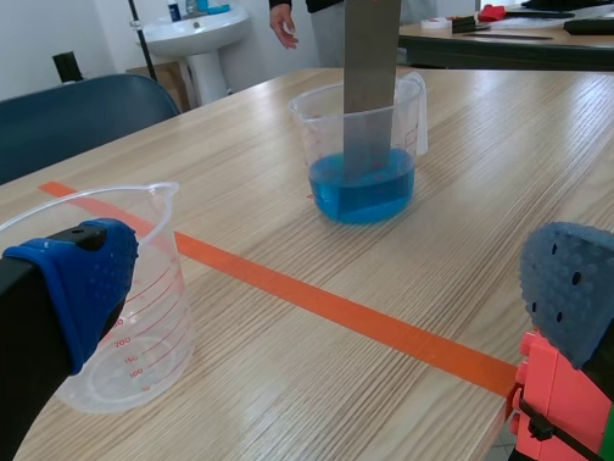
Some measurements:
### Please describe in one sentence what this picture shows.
The picture shows a wooden table with an orange strip across it, an empty clear measuring cup near a gripper finger, and another clear measuring cup containing blue liquid with a flat grey object positioned at it, while a sink and part of a person are visible in the background.

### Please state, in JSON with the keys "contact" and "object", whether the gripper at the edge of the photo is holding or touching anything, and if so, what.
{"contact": "unclear", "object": "possibly the empty clear measuring cup, which overlaps the left finger in view"}

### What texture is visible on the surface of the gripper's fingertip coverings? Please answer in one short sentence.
The fingertip coverings have a bumpy texture made up of small raised nubs.

### I'd like to know how much farther point 389,187 is than point 118,337 from where the camera is. (Unit: centimetres) Roughly is fine. Digits only.
14

### Point 184,11 farther than point 606,95 by? (Unit: centimetres) Roughly is fine. Digits only.
176

### Point 16,172 further away than the distant cup at 363,149?
yes

